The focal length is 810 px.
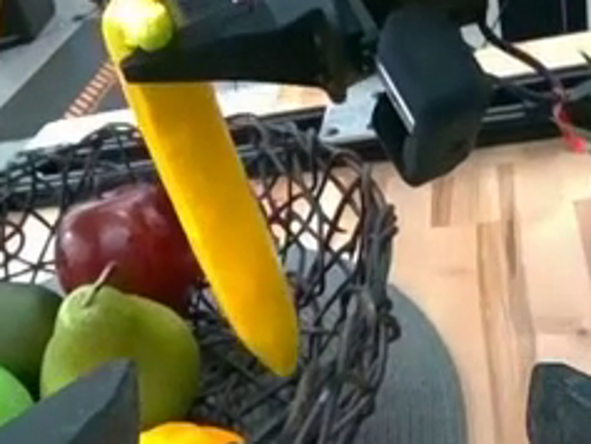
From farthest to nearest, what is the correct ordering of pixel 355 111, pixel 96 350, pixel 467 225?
pixel 355 111 → pixel 467 225 → pixel 96 350

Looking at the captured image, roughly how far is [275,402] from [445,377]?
0.083 m

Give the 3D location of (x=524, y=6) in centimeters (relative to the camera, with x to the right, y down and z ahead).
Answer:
(25.8, -24.4, 93.2)

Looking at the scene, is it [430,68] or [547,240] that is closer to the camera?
[430,68]

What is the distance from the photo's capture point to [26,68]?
144.58 inches

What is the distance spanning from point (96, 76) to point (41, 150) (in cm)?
278.1

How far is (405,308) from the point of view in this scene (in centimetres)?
44.3

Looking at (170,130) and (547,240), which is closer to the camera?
(170,130)

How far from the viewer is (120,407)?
93 mm

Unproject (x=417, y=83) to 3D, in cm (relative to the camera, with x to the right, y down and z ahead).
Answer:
(3.5, -4.0, 24.0)

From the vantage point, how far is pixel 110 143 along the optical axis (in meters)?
0.673

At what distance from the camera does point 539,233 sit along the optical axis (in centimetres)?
47.6

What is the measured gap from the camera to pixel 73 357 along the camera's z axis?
13.79 inches

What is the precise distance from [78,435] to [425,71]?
7.23 inches

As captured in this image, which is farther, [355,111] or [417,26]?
[355,111]

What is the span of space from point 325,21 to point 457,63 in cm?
4.9

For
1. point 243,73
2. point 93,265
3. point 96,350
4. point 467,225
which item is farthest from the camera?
point 467,225

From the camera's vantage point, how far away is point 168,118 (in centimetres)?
29.5

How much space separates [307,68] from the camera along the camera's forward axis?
0.937ft

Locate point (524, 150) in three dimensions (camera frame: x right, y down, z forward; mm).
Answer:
(154, -48, 553)

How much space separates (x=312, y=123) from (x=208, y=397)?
295 millimetres

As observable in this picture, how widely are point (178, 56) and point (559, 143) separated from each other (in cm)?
35.4

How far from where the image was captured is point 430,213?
0.521 meters
